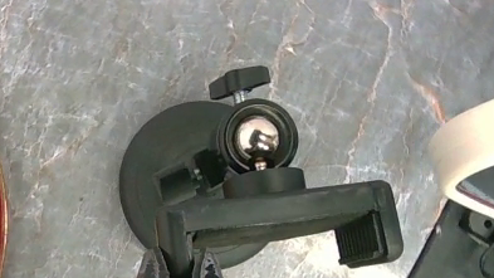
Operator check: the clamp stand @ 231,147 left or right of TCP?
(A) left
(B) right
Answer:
(B)
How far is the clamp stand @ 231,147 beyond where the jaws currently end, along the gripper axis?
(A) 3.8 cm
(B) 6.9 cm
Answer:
(A)
